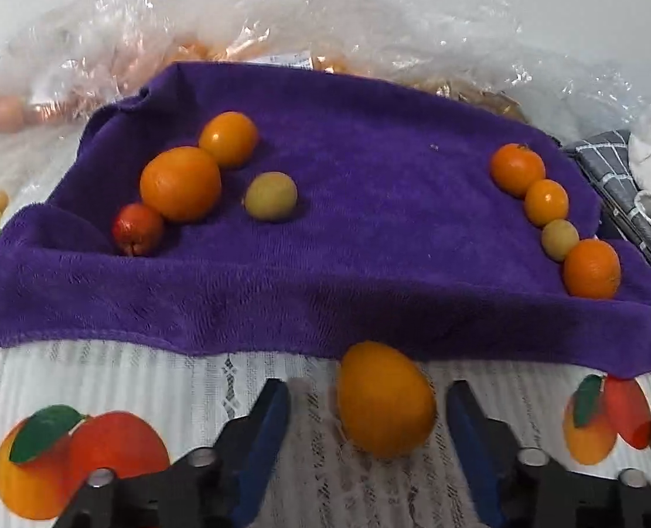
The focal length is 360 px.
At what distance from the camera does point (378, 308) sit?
119 millimetres

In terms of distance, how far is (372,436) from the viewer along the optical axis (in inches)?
3.91

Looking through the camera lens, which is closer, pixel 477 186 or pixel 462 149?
pixel 477 186

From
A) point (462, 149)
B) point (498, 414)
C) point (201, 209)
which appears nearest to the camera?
point (498, 414)

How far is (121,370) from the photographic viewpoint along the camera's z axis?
0.388 feet

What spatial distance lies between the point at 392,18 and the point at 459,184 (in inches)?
7.28

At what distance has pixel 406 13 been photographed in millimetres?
275

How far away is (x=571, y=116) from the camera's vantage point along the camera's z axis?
302 millimetres

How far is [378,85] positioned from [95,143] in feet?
0.663

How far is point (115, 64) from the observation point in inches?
8.47

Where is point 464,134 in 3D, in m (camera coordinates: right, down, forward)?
(0.112, -0.110, 0.270)

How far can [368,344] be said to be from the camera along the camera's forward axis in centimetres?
12.1

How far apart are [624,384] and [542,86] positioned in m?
0.254

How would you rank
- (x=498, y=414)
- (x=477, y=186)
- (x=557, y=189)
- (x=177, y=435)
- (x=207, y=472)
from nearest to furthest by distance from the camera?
(x=207, y=472) < (x=177, y=435) < (x=498, y=414) < (x=557, y=189) < (x=477, y=186)

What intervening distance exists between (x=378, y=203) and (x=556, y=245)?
0.370ft

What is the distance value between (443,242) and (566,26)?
38.4cm

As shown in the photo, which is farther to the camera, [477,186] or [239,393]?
[477,186]

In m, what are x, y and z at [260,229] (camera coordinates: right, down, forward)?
(-0.031, -0.017, 0.171)

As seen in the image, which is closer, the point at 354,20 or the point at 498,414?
the point at 498,414

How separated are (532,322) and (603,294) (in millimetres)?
73

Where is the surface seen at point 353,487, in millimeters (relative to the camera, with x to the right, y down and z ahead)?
(8, 75, 105)

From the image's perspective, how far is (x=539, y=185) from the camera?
0.678 ft

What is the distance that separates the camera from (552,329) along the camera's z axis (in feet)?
0.439
